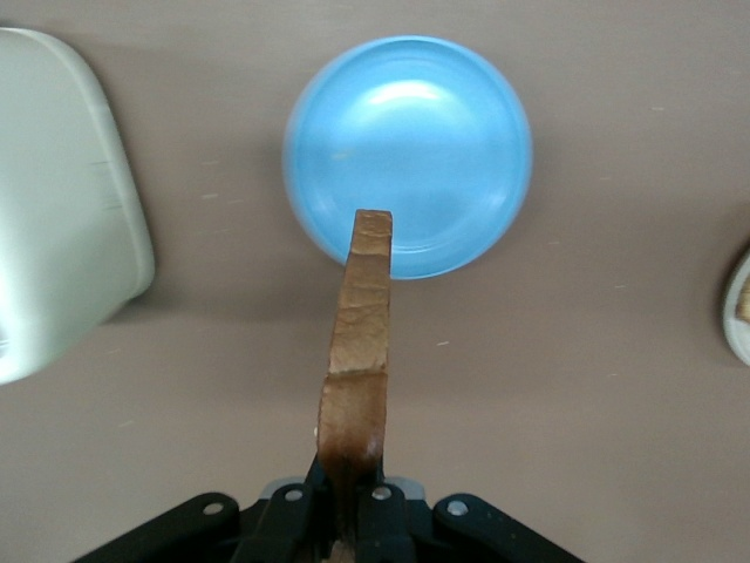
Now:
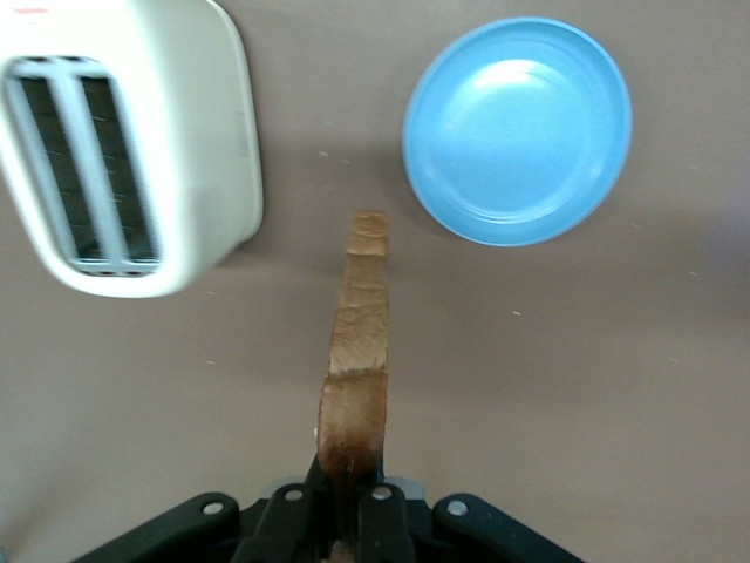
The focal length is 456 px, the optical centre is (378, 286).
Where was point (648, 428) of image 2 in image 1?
[596, 445]
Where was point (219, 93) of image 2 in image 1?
[64, 145]
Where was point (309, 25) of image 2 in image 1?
[172, 59]
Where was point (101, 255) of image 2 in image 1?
out of view
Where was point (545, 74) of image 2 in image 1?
[433, 93]
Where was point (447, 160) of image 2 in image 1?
[342, 191]
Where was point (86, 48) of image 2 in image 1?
out of view
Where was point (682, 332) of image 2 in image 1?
[616, 345]
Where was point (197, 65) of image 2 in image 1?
[21, 118]
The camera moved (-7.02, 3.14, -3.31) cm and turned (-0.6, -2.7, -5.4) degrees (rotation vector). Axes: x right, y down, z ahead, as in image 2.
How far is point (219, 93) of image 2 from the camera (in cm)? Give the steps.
In image 1: (64, 145)
Lens distortion: small
With the camera's turn undone = (64, 145) rotated by (0.6, 2.7, 5.4) degrees = (108, 117)
Disparity in x = 108 - 219 = -111 px
Pixels from centre = 108 - 378 = -270 px
Depth = (focal length * move right - pixels from centre * move ahead) / disparity = (456 * (-7.02) - (-270) * (-3.31)) / (-111) = (-3201.12 - 893.7) / (-111) = -4094.82 / (-111) = 36.9 cm
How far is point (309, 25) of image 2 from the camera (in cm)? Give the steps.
In image 1: (172, 59)
Lens distortion: small
With the camera's turn undone = (172, 59) rotated by (0.6, 2.7, 5.4) degrees = (218, 40)
Disparity in x = 218 - 309 = -91 px
Pixels from centre = 218 - 378 = -160 px
Depth = (focal length * move right - pixels from centre * move ahead) / disparity = (456 * (-7.02) - (-160) * (-3.31)) / (-91) = (-3201.12 - 529.6) / (-91) = -3730.72 / (-91) = 41.0 cm
